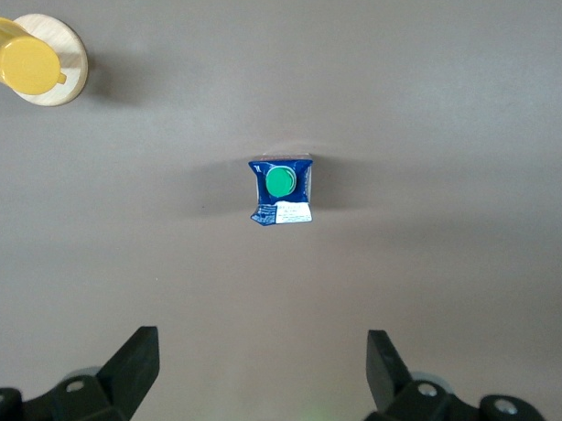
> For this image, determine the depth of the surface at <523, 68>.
0.537 m
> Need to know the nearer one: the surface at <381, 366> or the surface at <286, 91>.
the surface at <381, 366>
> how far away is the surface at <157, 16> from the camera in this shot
0.539 m
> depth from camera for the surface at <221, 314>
0.631 m
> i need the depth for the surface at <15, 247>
0.618 m
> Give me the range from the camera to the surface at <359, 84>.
0.549 m
